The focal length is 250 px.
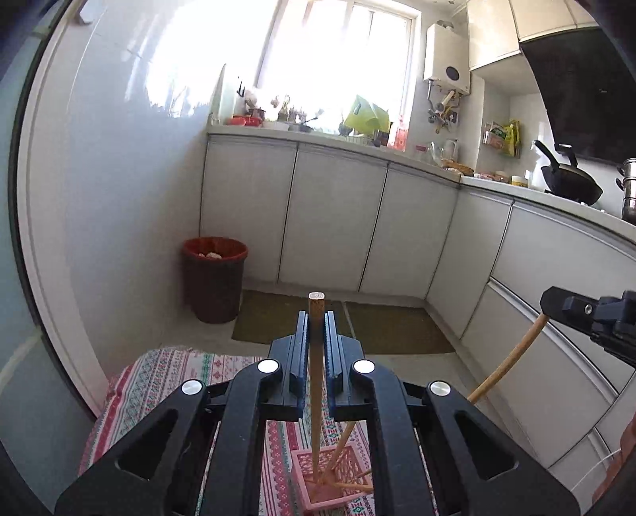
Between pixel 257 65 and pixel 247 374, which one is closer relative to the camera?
pixel 247 374

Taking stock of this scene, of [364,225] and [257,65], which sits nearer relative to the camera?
[364,225]

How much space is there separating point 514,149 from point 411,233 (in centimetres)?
96.5

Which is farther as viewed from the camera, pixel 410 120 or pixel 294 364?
pixel 410 120

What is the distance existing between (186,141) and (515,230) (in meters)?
1.231

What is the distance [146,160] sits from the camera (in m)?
0.496

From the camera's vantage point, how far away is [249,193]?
996mm

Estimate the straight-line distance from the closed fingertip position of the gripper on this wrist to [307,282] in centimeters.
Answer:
105.8

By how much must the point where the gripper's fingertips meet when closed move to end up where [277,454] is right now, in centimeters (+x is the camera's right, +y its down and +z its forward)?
(-6.0, 25.6, 14.4)

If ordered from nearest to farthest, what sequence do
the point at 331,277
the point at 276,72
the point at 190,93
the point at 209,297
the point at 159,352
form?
1. the point at 159,352
2. the point at 190,93
3. the point at 209,297
4. the point at 331,277
5. the point at 276,72

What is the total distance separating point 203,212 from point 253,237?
0.263m

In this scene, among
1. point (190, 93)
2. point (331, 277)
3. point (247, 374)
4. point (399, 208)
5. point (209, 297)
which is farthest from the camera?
point (331, 277)

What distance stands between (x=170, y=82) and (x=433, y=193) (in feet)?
3.777

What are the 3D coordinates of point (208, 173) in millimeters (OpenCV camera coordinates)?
(-475, -374, 947)

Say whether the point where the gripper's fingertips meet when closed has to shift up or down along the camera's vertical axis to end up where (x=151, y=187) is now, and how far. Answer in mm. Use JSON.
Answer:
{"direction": "up", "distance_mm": 241}

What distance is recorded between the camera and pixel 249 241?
1078 millimetres

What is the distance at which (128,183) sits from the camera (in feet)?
1.457

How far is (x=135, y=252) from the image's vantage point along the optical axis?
21.08 inches

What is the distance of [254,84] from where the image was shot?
4.274 ft

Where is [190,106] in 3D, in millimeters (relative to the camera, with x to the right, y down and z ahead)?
(-442, -530, 645)

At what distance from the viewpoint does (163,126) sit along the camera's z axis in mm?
526

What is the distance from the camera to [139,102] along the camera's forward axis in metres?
0.374

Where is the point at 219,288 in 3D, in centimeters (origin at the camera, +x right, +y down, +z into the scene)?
(-36.8, 11.0, 86.3)

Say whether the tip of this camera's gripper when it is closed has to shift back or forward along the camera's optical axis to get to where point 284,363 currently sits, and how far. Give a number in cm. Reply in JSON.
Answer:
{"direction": "back", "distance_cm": 4.7}

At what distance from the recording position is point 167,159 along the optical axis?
614 millimetres

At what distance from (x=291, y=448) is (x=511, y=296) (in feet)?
2.743

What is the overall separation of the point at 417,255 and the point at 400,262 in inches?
3.74
